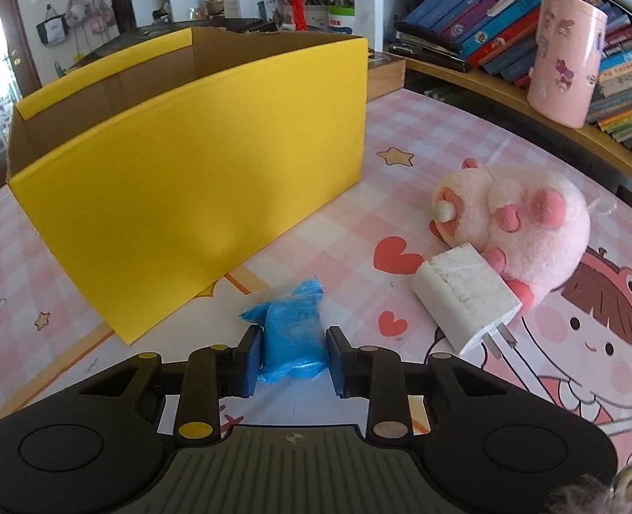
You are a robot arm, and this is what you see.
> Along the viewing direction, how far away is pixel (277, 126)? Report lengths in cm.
~16.8 cm
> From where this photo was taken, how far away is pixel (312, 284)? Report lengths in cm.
~17.4 cm
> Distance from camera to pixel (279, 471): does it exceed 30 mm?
yes
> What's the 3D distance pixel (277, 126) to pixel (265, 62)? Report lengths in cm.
~3.8 cm
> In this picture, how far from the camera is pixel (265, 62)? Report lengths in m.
~0.139 m
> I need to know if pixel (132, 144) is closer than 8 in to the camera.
yes
